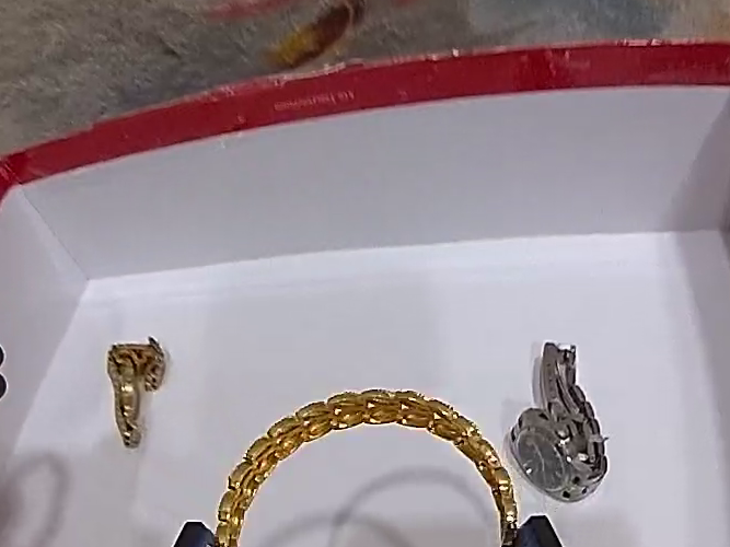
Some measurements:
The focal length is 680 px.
(1) In which horizontal direction must the silver watch be translated to be centred in the frame?
Solution: Left
(2) Is the silver watch under 1.9 cm wide? Yes or no?
Solution: No
